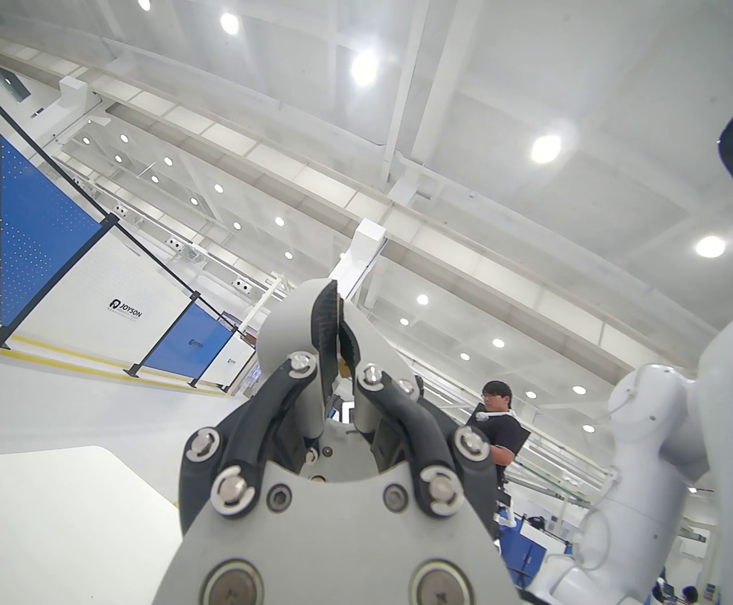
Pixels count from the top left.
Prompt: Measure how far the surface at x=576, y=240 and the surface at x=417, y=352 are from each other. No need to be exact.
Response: ~158 in

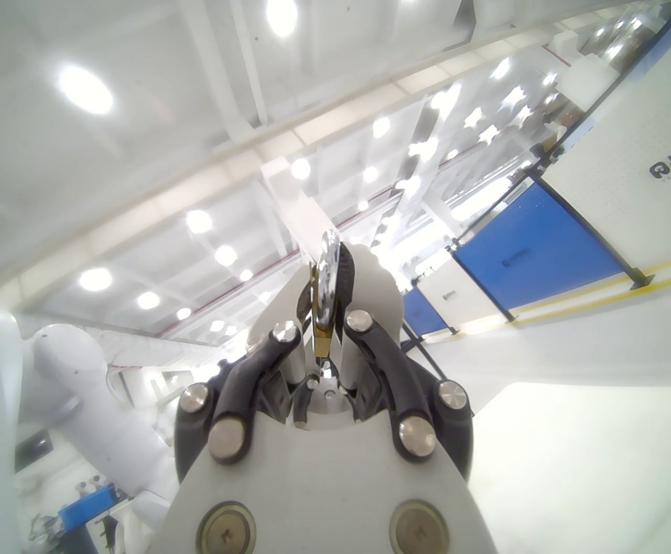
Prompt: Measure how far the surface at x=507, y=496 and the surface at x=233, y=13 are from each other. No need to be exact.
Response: ~128 in

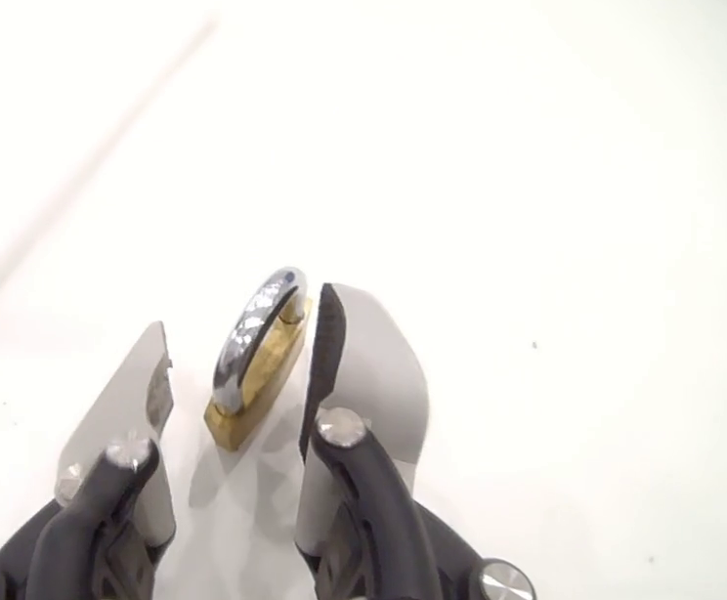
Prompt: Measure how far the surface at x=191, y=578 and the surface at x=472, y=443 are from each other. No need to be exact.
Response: ~4 in

